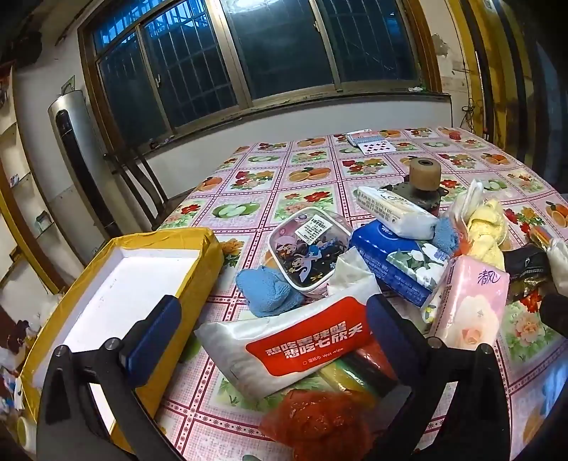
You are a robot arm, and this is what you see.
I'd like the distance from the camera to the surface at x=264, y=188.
42.4 cm.
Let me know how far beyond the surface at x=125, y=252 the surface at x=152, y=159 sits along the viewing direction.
120.9 cm.
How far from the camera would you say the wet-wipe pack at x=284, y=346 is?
11.6 cm.
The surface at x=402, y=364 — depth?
6.2 cm.
